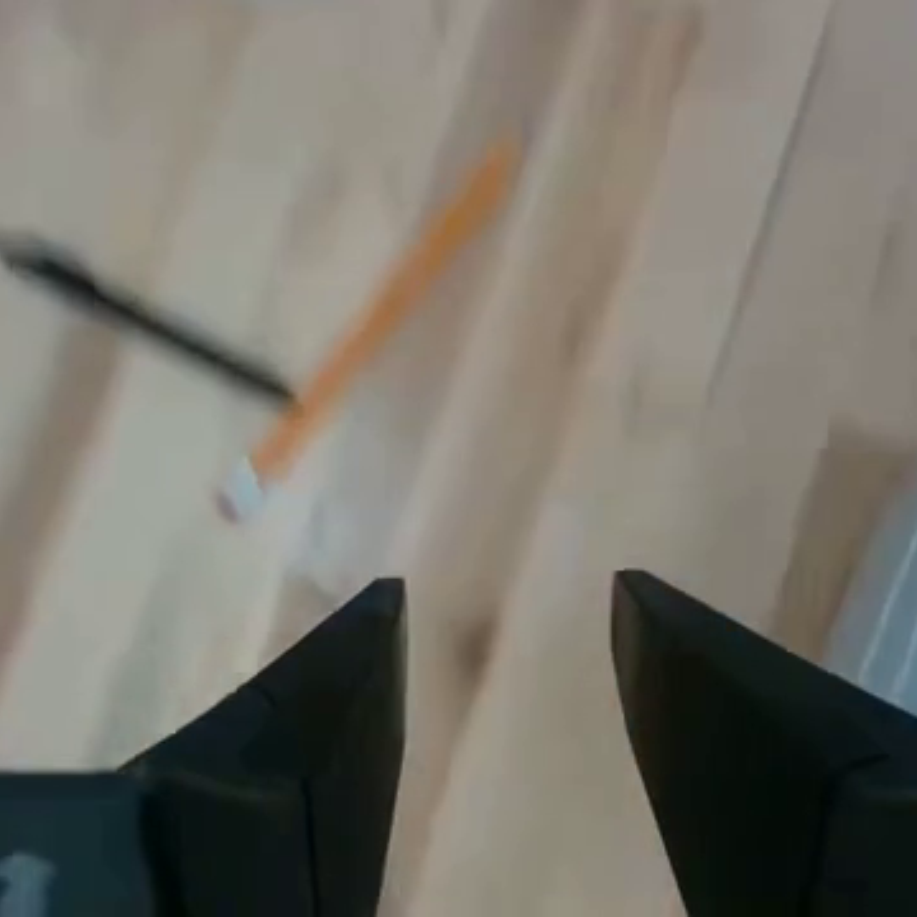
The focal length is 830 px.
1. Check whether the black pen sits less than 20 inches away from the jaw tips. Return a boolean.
true
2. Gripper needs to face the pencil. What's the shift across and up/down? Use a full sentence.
The horizontal and vertical correction to target the pencil is 1.2 inches to the left and 0.2 inches up.
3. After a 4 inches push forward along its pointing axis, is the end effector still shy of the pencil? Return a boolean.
true
